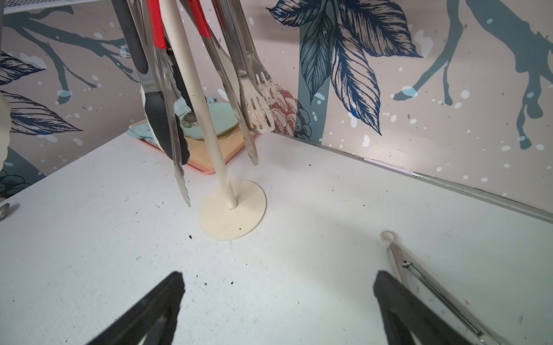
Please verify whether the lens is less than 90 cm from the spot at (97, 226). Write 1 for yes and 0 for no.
1

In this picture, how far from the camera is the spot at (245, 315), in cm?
27.9 cm.

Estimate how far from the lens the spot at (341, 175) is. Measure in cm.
44.6 cm.

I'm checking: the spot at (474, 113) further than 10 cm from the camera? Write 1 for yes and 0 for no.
1

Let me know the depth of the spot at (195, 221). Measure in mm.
392 mm.

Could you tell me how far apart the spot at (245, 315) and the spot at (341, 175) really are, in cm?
31.6 cm.

